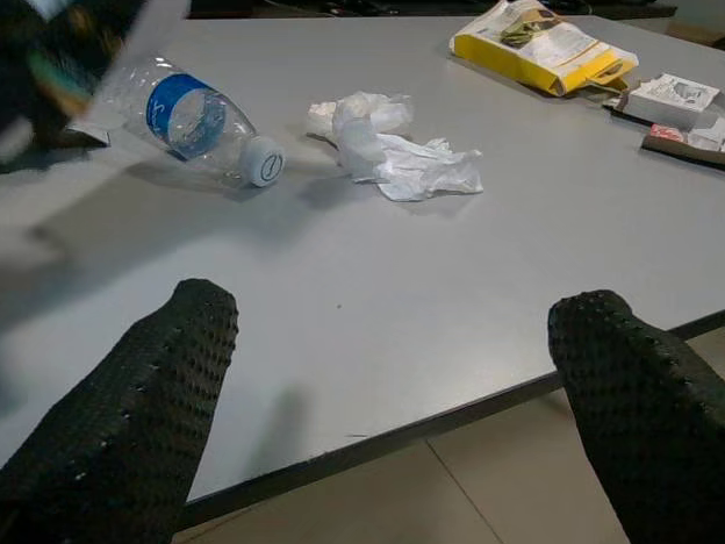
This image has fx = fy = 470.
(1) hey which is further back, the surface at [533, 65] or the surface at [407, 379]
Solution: The surface at [533, 65]
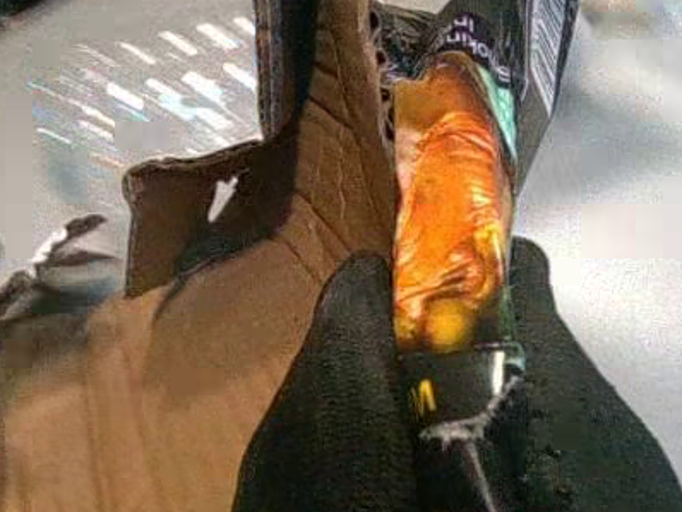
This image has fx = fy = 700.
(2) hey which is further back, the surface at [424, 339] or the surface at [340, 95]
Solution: The surface at [340, 95]
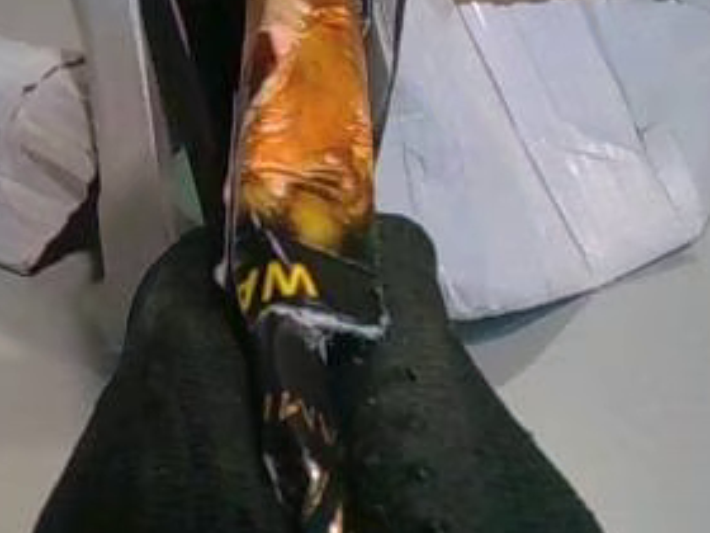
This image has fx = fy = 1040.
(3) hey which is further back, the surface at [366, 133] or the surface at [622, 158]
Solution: The surface at [622, 158]
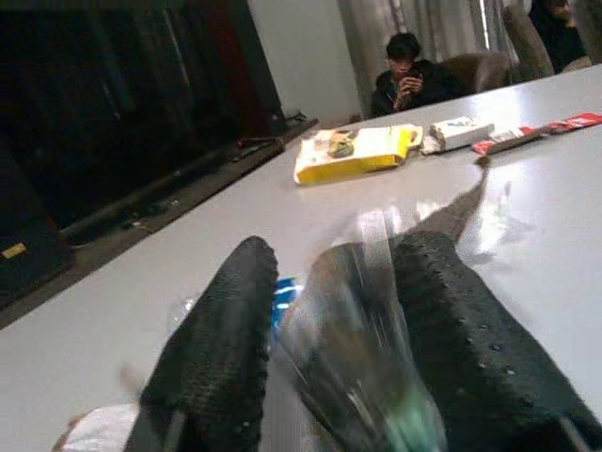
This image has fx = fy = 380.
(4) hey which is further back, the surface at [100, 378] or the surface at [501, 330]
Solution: The surface at [100, 378]
